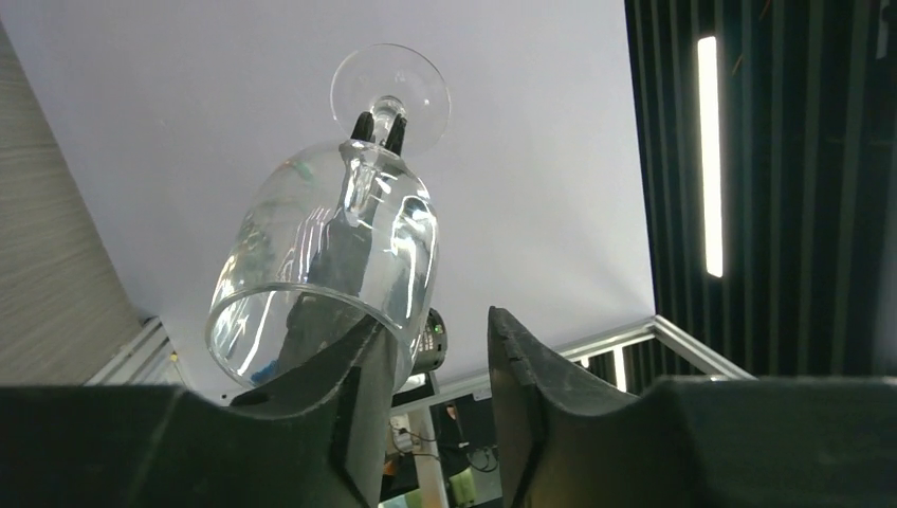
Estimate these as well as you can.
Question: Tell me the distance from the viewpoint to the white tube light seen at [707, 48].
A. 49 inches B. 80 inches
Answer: B. 80 inches

